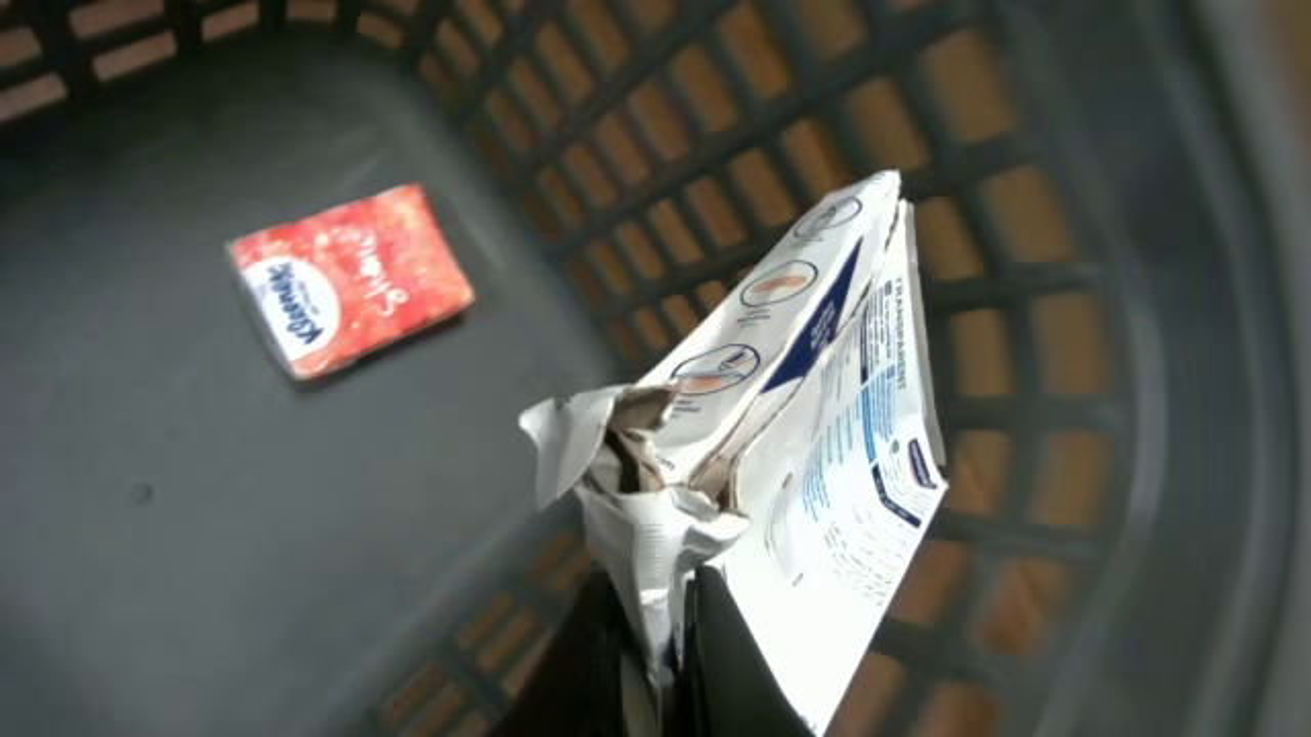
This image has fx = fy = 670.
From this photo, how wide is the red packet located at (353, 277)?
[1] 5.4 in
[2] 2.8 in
[2]
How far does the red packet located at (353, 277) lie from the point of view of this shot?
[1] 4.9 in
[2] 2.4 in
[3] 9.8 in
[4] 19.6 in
[3]
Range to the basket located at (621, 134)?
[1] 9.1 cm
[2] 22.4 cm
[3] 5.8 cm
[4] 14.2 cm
[2]
